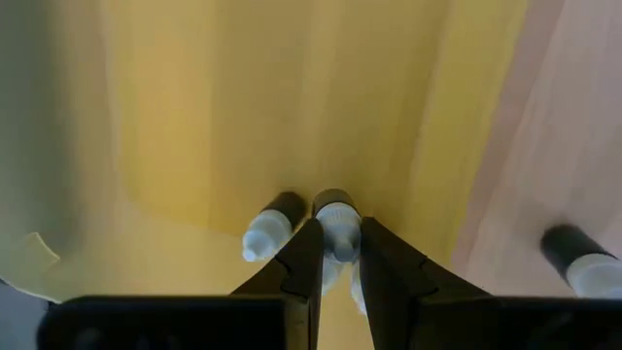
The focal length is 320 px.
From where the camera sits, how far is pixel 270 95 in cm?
15.6

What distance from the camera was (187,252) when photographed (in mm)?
192

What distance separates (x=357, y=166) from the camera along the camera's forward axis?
0.507 ft

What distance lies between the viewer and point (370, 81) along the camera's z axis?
0.14 meters

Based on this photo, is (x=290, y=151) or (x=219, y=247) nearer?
(x=290, y=151)

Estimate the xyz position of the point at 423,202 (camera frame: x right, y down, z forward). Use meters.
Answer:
(0.053, 0.012, 0.151)

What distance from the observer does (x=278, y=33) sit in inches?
5.74

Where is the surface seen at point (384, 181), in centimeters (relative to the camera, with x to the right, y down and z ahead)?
(3.4, 0.1, 15.3)

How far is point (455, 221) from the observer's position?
0.15 meters

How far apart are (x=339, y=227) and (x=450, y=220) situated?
0.07 m

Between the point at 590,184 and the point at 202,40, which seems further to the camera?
the point at 202,40

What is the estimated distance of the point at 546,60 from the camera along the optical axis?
0.402 ft

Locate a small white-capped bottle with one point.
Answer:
[336, 226]

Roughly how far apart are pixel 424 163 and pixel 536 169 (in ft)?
0.15

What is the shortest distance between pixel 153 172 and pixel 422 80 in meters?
0.15

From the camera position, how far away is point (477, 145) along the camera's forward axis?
0.14 metres

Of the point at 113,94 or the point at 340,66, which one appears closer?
the point at 340,66

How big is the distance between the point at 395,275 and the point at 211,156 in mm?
134
